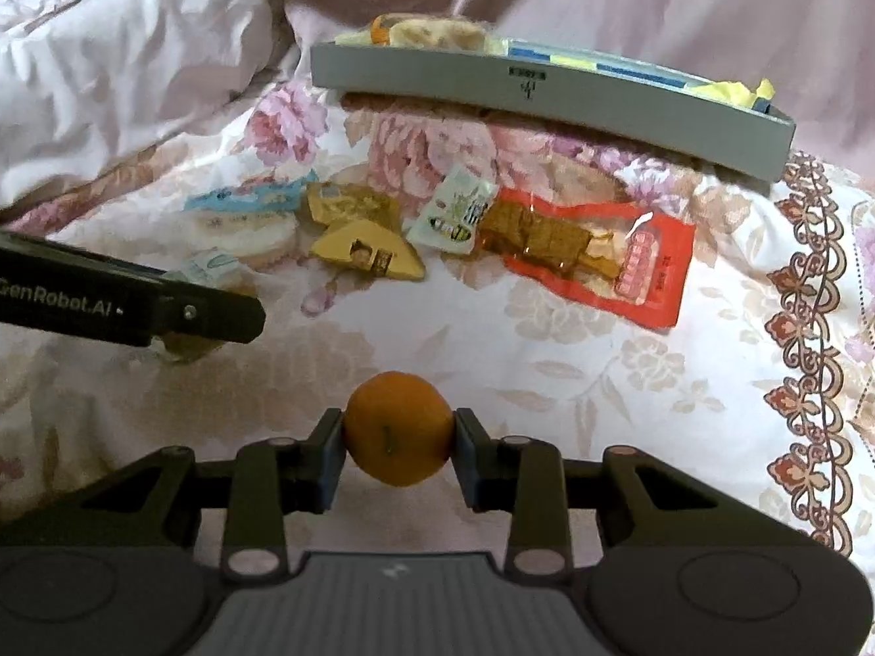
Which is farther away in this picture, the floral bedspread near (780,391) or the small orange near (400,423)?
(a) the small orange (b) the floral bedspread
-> b
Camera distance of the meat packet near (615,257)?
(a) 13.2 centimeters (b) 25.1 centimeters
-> b
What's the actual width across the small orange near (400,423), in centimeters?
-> 3.0 centimeters
